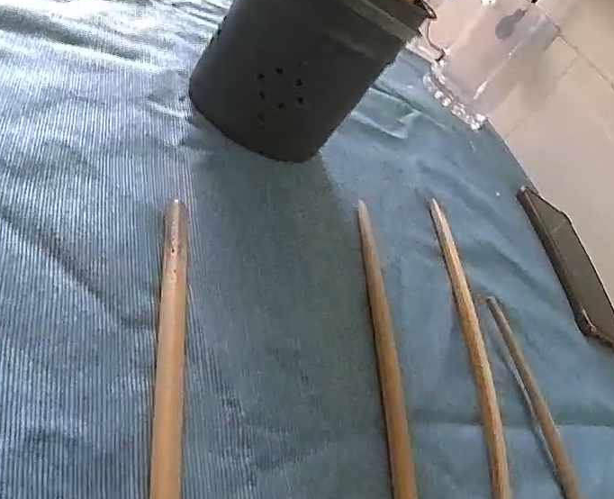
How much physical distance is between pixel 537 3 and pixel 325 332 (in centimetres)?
75.4

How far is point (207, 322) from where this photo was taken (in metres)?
0.169

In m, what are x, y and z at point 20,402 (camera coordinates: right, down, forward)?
(-0.068, 0.035, 0.116)

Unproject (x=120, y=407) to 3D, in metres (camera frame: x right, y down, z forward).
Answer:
(-0.048, 0.040, 0.132)

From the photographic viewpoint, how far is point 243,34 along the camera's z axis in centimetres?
23.2

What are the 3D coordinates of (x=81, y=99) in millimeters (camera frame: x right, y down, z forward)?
(-89, -67, 214)

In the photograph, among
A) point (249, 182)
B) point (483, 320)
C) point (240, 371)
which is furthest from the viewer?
point (483, 320)

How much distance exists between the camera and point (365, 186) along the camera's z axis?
0.987 ft

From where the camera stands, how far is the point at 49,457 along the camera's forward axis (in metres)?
0.111

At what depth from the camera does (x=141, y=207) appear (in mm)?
188

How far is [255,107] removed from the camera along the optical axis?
24.4 cm

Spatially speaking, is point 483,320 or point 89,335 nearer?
point 89,335

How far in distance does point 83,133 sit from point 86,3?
0.470ft

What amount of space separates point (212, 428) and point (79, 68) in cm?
17.8

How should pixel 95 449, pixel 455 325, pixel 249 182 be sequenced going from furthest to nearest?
1. pixel 455 325
2. pixel 249 182
3. pixel 95 449

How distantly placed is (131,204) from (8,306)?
0.065 meters

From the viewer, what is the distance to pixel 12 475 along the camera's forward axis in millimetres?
103

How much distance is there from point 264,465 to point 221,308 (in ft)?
0.177

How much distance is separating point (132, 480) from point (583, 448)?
261mm

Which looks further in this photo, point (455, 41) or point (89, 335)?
point (455, 41)

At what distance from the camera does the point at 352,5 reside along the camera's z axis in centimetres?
21.0

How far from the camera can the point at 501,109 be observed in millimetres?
762
